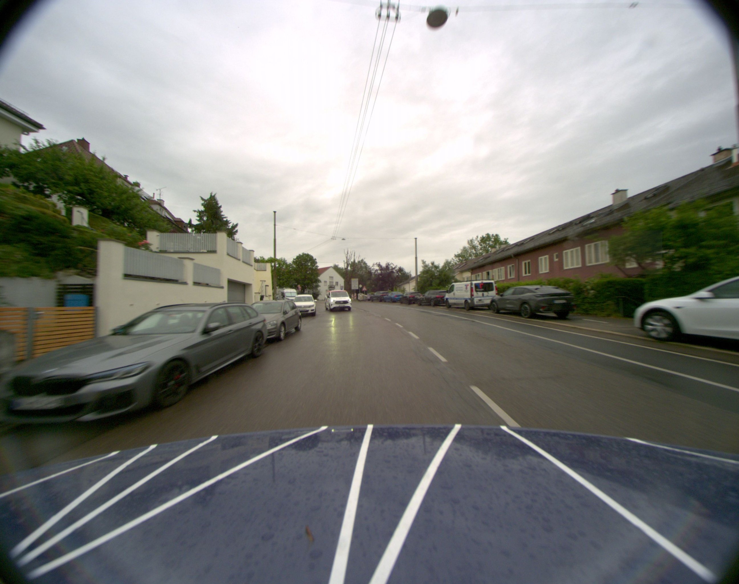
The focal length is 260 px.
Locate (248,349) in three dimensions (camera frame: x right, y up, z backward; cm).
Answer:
(-297, -134, -632)

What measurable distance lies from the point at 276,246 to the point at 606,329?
91.5 ft

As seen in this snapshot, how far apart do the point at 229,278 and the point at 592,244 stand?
76.4ft

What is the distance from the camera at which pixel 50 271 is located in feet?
22.6

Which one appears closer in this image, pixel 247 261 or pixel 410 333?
pixel 410 333

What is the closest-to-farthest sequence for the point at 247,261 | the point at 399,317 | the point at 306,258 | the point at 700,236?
the point at 700,236 → the point at 399,317 → the point at 247,261 → the point at 306,258

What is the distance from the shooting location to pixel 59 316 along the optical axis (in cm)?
596

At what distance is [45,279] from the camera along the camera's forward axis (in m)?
6.69

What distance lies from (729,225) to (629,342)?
17.2ft

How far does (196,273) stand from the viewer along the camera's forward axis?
35.3ft

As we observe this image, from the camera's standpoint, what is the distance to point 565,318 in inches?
442

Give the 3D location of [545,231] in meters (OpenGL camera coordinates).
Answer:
(18.49, 6.65, -27.47)

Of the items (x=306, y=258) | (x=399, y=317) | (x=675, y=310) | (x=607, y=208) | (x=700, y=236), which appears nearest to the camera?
(x=675, y=310)

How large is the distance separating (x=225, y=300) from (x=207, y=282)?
1.65 metres

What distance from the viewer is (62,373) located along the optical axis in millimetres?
3281

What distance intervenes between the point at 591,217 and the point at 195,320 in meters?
27.0

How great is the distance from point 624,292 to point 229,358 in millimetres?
14986

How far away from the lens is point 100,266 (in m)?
6.88

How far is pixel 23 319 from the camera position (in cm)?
535

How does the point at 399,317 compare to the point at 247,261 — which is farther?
the point at 247,261

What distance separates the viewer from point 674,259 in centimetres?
901

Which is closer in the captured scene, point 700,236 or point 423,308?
point 700,236

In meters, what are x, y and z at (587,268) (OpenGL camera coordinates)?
(15.45, 1.86, -18.51)
